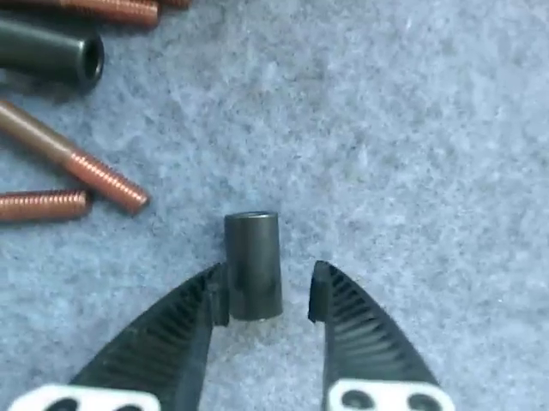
Question: How far away does the short dark metal sleeve seen at (x=252, y=243) sit from the point where this was shot in inches? Digits only.
Answer: 4.7

Question: How far away does the copper bolt seen at (x=18, y=124) sit from the point where this was shot in inches? Digits only.
Answer: 4.9

Question: will need to grip the short dark metal sleeve seen at (x=252, y=243), how wide is it
I need it in inches. Digits only.
Answer: 0.6

